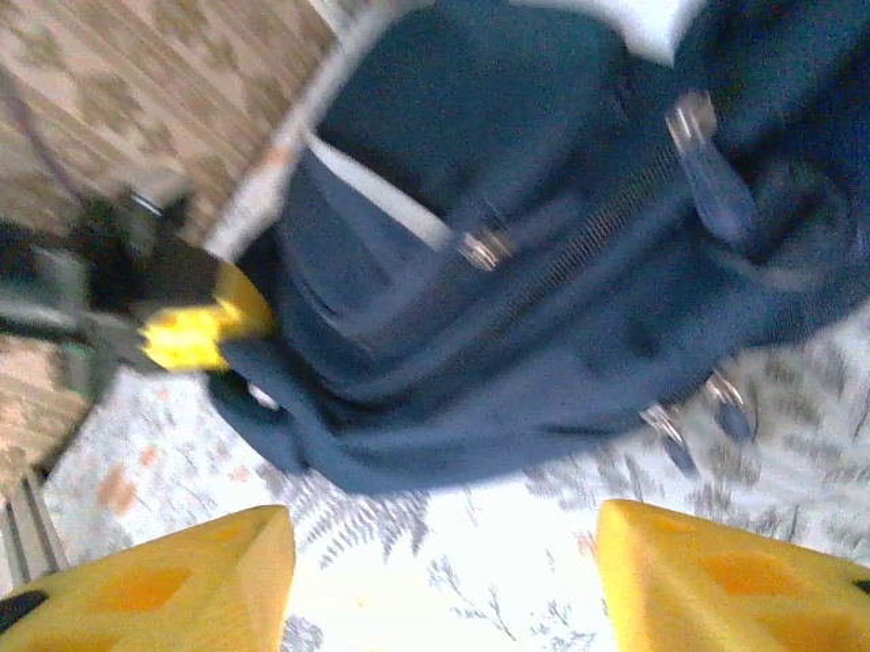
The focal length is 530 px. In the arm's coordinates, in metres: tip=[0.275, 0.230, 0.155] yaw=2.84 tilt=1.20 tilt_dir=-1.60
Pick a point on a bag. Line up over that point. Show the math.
Bag: at (545, 245)
Where the gripper would land: (671, 630)
Gap right in the picture ~ 0.011 m (as if seen from straight overhead; perspective puts the point's pixel left of the landing spot)
Gap up in the picture ~ 0.111 m
Picture right, in the arm's axes = (cos(yaw), sin(yaw)) = (cos(2.84), sin(2.84)) = (-0.955, 0.297)
Picture up, in the arm's axes = (-sin(yaw), cos(yaw)) = (-0.297, -0.955)
Move = gap right * picture right + gap up * picture up = 0.011 * (-0.955, 0.297) + 0.111 * (-0.297, -0.955) = (-0.043, -0.103) m
New position = tip + move = (0.275, 0.230) + (-0.043, -0.103) = (0.232, 0.127) m
Distance to move = sqrt((-0.043)**2 + (-0.103)**2) = 0.112 m
Lined up already (within 0.02 m)? 0.112 >= 0.02, so no
